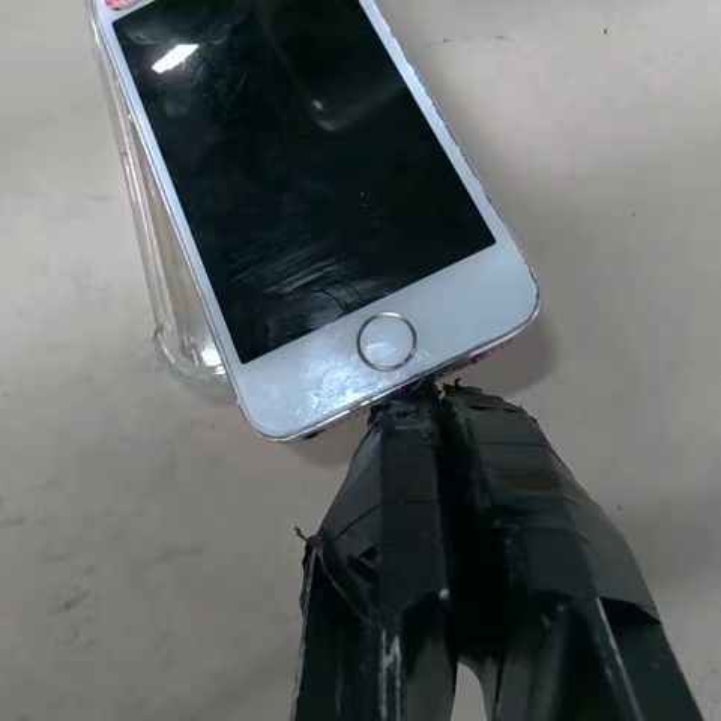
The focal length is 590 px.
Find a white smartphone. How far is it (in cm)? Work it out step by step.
Position in the image: (358, 266)
Endpoints: (176, 227), (442, 121)
Size in pixels = √((442 − 176)² + (227 − 121)²) = 286 px
Physical size ≈ 5.5 cm
Distance = focal length × physical size / size in pixels = 590 × 5.5 / 286 = 11.3 cm
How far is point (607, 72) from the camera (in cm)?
13.4
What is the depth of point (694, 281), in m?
0.120
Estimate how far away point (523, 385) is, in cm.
11.5
